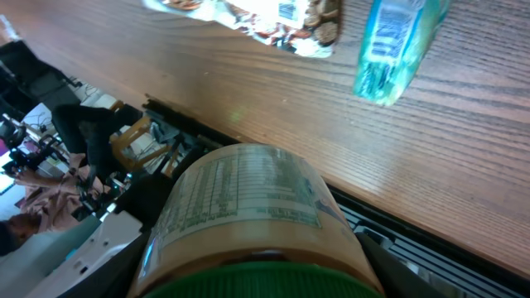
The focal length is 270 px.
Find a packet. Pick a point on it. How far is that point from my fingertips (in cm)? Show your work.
Where the fingertips would meet: at (261, 246), depth ~ 9.5 cm
Packet: at (403, 23), depth ~ 11.9 cm
Ahead = object depth - fingertip depth = 11.9 - 9.5 = 2.4 cm
Right of the fingertips ~ 6.3 cm
Down from the fingertips ~ -9.0 cm
Straight-line distance = sqrt(ahead**2 + right**2 + down**2) = sqrt(2.4**2 + 6.3**2 + (-9.0)**2) = 11.2 cm
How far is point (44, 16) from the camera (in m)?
0.46
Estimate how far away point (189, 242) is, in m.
0.07
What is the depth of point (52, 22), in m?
0.46
